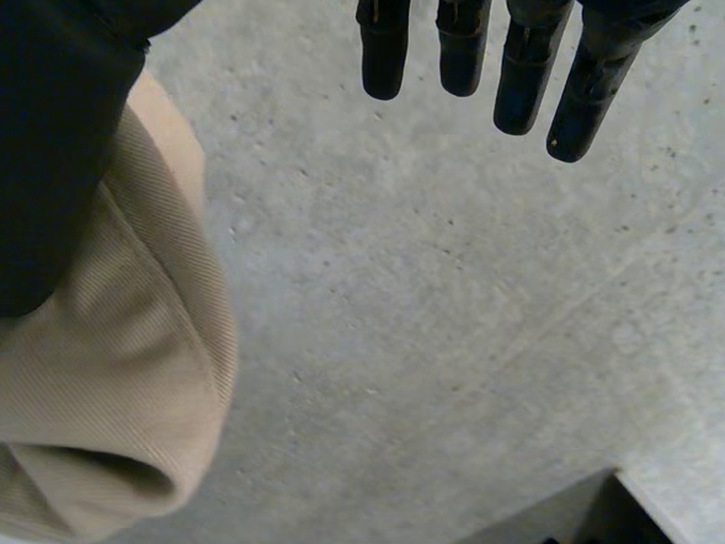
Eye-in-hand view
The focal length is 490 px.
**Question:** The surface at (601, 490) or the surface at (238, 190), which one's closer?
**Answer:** The surface at (238, 190).

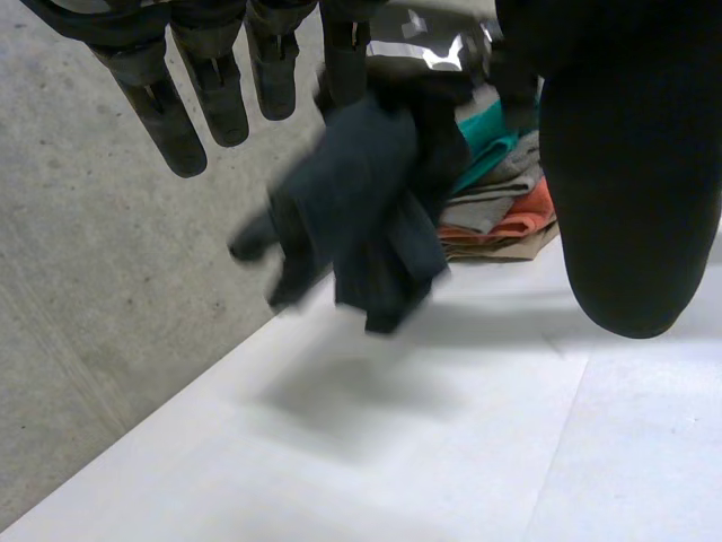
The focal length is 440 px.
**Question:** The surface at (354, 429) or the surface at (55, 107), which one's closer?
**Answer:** The surface at (354, 429).

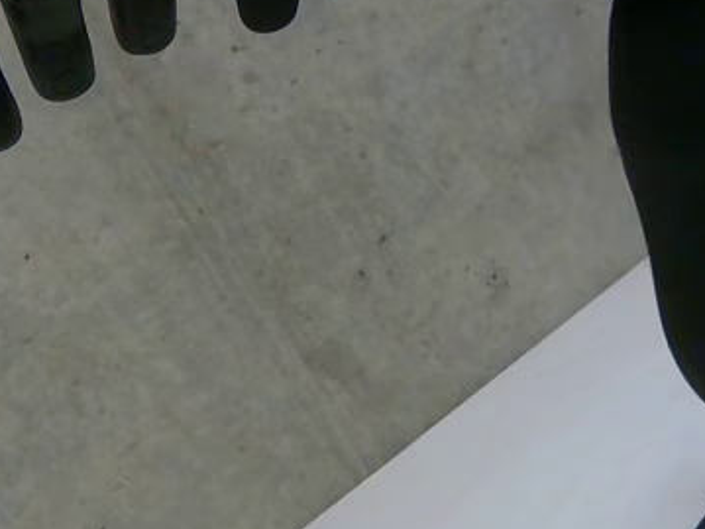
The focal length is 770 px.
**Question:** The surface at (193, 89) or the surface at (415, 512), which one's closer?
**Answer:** The surface at (415, 512).

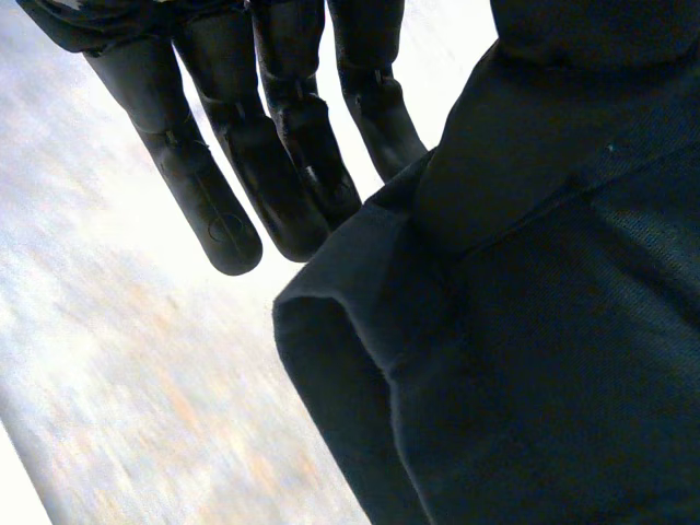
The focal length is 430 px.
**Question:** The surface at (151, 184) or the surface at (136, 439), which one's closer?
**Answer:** The surface at (136, 439).

